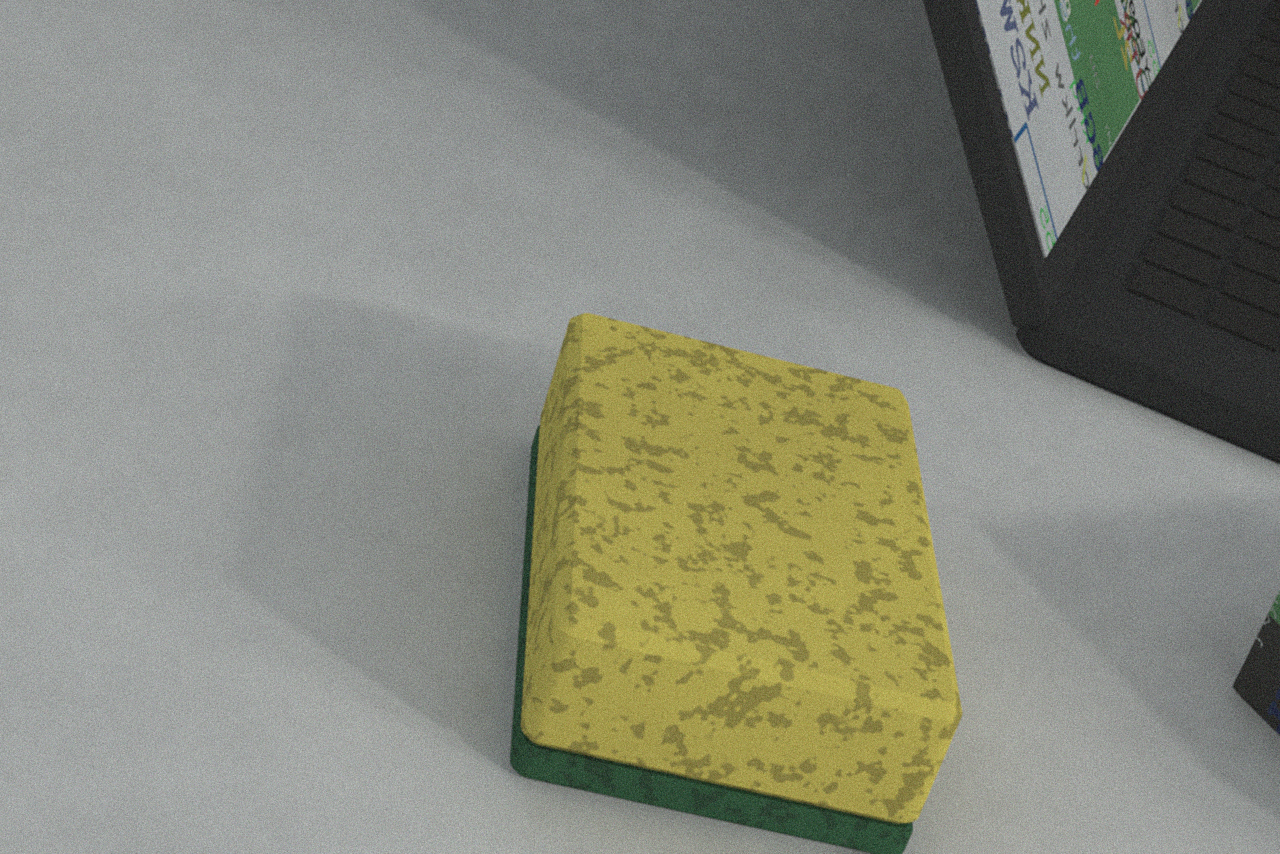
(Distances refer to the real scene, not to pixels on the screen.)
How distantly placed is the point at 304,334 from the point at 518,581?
3.10 inches

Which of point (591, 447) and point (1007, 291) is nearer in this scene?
point (591, 447)

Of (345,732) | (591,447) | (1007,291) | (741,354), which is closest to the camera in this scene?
(345,732)

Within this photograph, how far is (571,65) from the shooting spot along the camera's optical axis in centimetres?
63.3

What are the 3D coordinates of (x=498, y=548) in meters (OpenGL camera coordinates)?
(-0.024, -0.021, -0.448)

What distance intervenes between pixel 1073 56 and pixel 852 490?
8.23 inches

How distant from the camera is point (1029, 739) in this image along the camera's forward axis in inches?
17.45

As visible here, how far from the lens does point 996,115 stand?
1.797 ft

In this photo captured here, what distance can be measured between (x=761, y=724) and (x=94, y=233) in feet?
0.607

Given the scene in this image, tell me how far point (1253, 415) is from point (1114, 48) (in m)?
0.131

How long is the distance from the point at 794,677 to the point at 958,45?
19.8 centimetres

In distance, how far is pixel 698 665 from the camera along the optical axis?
38.5 centimetres

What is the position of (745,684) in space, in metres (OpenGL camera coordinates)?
(0.016, -0.038, -0.387)

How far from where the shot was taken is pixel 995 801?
42.5cm

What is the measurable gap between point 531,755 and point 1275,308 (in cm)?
26.8

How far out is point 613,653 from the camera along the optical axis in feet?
1.259

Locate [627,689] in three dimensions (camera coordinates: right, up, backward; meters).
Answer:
(-0.002, -0.039, -0.387)

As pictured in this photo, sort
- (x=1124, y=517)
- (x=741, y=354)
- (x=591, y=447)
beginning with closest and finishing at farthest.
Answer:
(x=591, y=447)
(x=741, y=354)
(x=1124, y=517)

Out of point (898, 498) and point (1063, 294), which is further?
point (1063, 294)

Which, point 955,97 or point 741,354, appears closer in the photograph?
point 741,354

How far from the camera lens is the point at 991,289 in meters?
0.591

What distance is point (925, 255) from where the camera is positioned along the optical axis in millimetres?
597

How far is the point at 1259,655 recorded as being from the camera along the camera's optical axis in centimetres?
46.8
